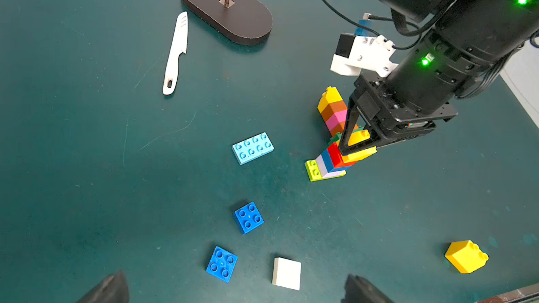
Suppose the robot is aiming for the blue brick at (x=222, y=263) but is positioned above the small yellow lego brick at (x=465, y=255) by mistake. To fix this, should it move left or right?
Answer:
left
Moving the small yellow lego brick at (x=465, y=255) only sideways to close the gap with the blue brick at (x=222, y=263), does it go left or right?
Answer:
left
